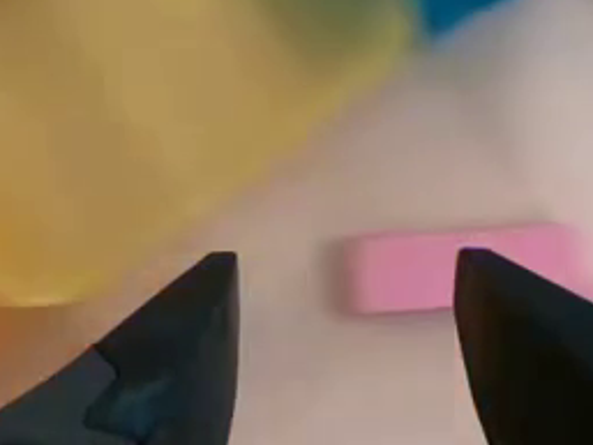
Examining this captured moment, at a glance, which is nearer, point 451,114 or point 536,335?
point 536,335

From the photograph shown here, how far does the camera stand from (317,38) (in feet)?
0.80

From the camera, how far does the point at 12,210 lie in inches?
8.99

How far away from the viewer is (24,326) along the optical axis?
226 mm

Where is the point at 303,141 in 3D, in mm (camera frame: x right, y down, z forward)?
(2, -27, 245)

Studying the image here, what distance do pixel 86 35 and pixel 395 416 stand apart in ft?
0.52

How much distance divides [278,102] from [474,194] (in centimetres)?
7.4

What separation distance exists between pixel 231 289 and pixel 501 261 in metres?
0.04

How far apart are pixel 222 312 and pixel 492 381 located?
0.03 metres

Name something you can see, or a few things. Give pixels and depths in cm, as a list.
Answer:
- pink block (404,273): 23.7 cm

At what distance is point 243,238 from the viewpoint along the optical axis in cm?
24.1

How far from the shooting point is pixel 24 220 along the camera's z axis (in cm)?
22.9

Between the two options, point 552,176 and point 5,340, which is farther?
point 552,176

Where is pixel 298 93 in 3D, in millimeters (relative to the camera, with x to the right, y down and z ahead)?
(1, -43, 249)

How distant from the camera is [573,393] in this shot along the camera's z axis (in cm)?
7.4

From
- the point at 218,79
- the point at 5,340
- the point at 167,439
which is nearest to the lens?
the point at 167,439

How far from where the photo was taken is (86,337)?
0.23 meters

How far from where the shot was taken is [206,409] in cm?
8.3
